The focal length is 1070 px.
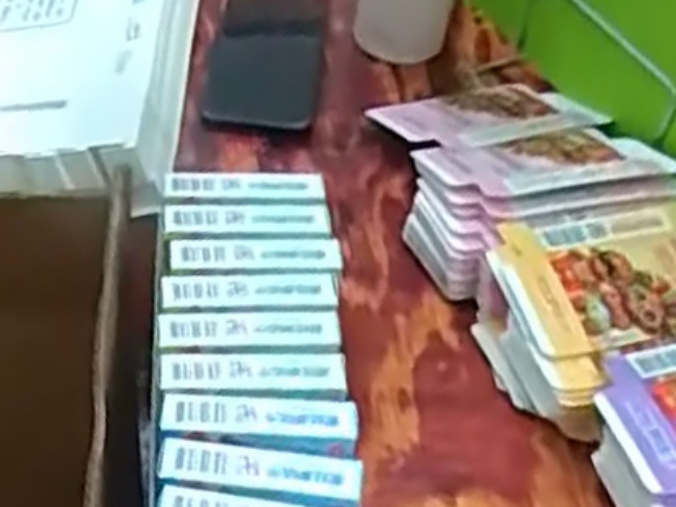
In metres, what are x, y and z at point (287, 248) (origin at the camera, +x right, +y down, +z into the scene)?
(-0.027, -0.002, 0.577)

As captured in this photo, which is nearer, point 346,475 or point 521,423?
point 346,475

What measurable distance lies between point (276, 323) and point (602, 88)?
14.88 inches

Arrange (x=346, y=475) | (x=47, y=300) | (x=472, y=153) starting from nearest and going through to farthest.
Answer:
(x=346, y=475)
(x=472, y=153)
(x=47, y=300)

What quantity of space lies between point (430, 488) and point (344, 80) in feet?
1.108

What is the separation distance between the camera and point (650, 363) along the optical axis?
57.6cm

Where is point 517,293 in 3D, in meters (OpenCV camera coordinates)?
(0.098, 0.023, 0.599)

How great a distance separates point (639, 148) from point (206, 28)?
1.047ft

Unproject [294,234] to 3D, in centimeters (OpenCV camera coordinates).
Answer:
(-2.4, -1.0, 58.5)

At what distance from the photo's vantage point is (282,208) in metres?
0.597

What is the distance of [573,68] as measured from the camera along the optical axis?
810mm

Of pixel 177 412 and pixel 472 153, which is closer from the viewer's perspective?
pixel 177 412

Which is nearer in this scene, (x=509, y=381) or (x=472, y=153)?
(x=509, y=381)

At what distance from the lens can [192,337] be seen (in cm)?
53.0

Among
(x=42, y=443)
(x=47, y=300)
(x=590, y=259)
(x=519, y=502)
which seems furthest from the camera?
(x=42, y=443)

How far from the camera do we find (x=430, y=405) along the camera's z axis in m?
0.606

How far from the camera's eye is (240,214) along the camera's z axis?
0.591 metres

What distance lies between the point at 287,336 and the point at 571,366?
0.518ft

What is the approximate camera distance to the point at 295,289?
0.558 m

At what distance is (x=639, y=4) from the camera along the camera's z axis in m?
0.898

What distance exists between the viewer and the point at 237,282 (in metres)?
0.557

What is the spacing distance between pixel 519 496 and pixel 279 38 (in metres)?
0.400

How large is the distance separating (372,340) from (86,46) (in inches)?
11.01
